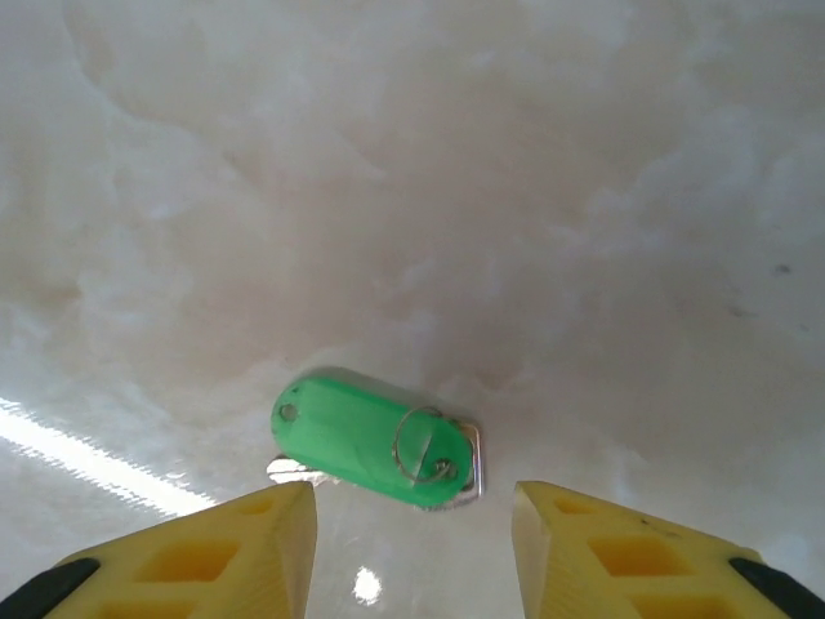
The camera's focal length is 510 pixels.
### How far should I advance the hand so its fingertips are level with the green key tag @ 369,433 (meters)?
About 0.026 meters along the axis.

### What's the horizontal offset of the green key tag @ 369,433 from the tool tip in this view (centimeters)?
My estimate is 1.1 centimeters left.

